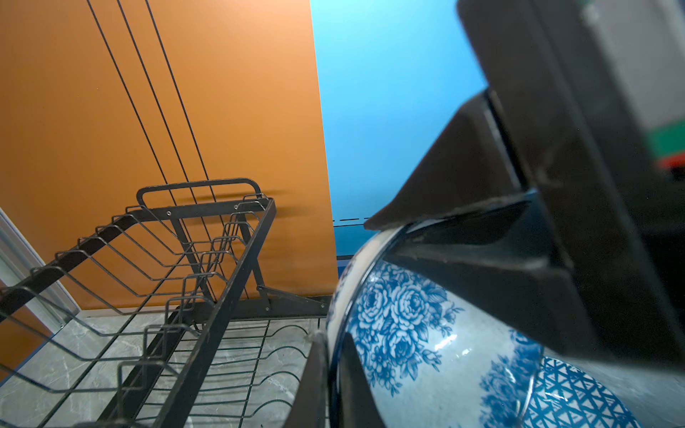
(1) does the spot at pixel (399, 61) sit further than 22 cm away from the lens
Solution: yes
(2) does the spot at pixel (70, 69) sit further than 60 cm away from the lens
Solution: no
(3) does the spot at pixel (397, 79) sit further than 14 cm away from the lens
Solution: yes
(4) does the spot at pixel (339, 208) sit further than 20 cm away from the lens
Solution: yes
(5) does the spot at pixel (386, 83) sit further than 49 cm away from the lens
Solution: no
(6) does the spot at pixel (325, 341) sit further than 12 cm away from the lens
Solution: no
